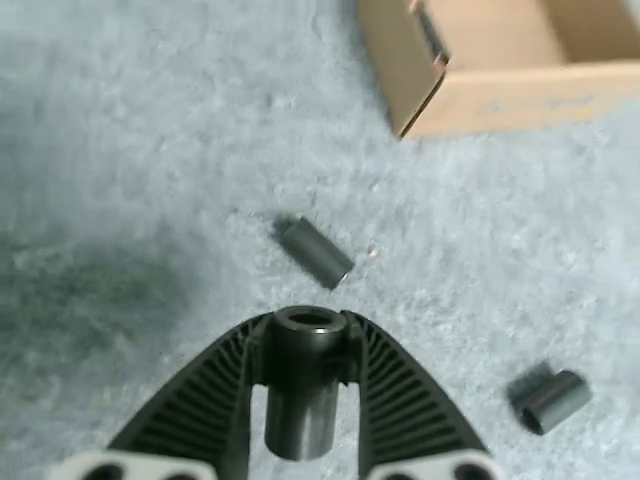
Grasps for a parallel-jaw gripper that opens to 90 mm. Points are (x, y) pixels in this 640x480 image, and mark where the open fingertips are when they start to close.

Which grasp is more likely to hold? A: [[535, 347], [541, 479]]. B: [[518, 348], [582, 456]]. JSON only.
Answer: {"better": "B", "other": "slips"}

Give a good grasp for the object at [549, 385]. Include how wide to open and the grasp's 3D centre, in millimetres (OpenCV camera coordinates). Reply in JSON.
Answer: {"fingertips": [[528, 363], [573, 440]], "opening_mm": 41, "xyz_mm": [108, 79, 223]}

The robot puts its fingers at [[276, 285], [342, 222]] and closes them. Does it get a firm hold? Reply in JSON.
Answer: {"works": true}

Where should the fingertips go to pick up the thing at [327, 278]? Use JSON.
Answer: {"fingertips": [[287, 284], [341, 230]]}

